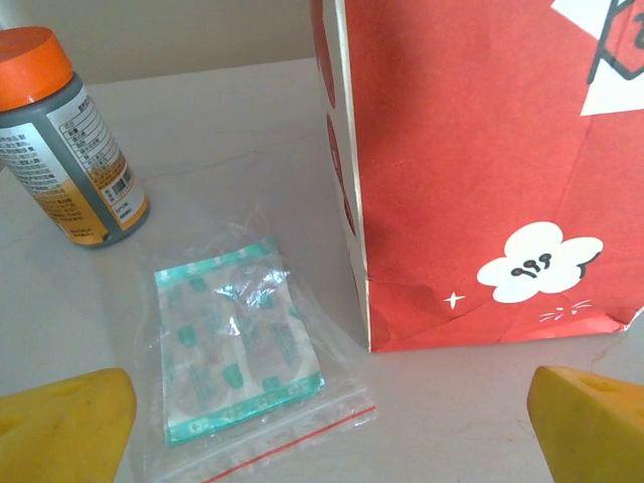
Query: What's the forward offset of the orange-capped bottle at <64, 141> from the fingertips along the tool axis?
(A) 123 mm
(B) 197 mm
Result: (A) 123 mm
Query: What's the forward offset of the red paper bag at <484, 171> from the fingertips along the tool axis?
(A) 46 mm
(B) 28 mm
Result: (B) 28 mm
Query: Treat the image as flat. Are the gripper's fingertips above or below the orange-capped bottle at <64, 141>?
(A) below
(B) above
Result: (A) below
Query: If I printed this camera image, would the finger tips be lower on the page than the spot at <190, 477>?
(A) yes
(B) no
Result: (B) no
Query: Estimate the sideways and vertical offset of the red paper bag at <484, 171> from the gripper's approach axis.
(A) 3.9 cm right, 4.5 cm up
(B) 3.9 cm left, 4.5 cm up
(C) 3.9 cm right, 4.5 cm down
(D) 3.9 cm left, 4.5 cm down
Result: (A) 3.9 cm right, 4.5 cm up
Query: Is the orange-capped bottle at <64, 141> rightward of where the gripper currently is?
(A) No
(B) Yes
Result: (A) No
